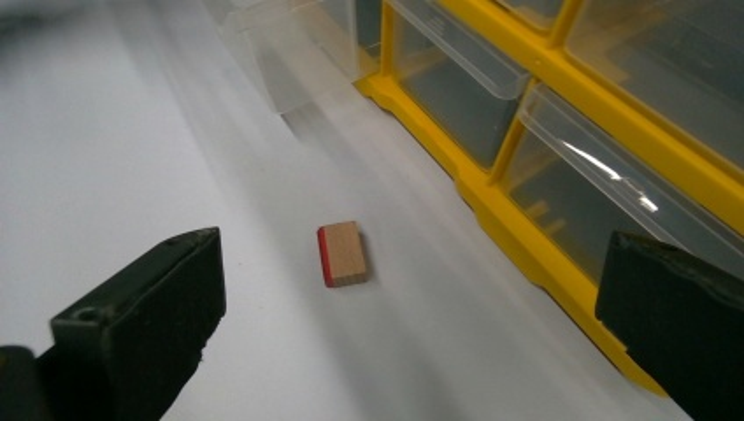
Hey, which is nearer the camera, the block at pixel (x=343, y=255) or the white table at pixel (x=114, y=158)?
That's the block.
